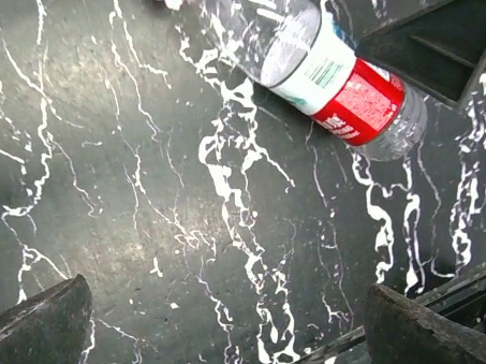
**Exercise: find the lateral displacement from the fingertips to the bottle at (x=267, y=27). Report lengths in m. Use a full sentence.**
The lateral offset of the bottle from the gripper fingertips is 0.027 metres right.

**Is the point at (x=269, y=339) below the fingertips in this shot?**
Yes.

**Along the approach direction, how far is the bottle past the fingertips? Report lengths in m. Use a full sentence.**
Along where the gripper points, the separation between its tips and the bottle is 0.237 metres.

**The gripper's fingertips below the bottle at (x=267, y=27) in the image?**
Yes.

